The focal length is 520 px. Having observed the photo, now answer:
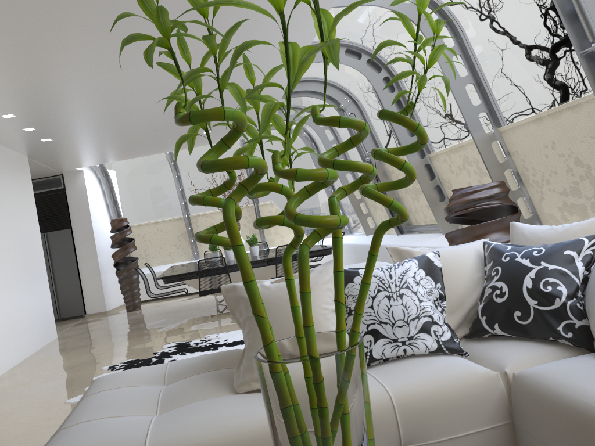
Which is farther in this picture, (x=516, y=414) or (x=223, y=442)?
(x=516, y=414)

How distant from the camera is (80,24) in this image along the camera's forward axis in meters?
3.87

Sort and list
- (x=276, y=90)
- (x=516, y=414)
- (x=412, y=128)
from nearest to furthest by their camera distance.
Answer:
1. (x=412, y=128)
2. (x=516, y=414)
3. (x=276, y=90)

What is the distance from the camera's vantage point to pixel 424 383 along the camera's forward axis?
2.01 metres

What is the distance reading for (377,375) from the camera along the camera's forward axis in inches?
84.9

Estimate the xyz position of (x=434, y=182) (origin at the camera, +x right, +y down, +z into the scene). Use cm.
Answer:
(170, -50, 640)

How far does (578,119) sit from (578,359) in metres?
2.59

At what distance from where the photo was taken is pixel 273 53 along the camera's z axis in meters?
5.21

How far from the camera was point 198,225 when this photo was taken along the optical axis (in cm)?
1138

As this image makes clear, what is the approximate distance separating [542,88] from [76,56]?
12.9 feet

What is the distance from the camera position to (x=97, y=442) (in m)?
1.90

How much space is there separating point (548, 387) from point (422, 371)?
0.48m

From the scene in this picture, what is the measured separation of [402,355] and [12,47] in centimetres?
380

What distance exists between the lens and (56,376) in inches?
212

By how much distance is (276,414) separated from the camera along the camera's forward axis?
88 cm

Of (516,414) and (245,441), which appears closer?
(245,441)

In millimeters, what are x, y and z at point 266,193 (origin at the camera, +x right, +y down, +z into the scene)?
(-67, -64, 1125)

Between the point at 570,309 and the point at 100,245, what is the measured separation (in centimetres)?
977

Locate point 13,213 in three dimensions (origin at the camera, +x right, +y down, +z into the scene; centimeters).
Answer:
(-394, -12, 713)

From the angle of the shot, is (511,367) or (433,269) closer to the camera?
(511,367)

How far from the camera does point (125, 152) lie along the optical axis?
912cm

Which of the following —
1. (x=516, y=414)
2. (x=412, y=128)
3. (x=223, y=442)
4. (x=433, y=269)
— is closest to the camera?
(x=412, y=128)

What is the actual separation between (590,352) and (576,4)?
2238 mm
